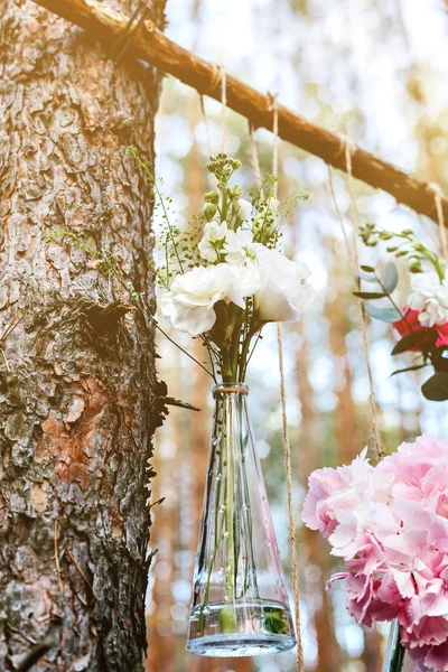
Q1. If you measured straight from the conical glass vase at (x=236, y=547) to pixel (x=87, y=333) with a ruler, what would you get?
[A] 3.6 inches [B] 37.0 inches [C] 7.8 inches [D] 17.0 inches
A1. C

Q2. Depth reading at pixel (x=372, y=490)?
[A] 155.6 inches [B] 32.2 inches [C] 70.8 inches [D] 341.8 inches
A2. B

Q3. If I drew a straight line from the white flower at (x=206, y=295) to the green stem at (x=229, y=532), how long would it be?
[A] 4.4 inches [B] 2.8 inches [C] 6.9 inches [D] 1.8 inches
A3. C

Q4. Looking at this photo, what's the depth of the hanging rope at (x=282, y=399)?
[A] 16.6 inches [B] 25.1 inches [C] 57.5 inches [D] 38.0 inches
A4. D

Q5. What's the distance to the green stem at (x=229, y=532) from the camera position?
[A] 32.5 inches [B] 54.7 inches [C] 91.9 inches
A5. A

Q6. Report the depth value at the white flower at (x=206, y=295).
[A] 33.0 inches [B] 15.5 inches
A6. A

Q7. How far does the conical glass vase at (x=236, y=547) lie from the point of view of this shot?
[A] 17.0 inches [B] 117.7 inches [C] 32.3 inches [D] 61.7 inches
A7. C

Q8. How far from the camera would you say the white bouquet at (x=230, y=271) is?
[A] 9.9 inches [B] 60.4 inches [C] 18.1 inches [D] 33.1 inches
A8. D

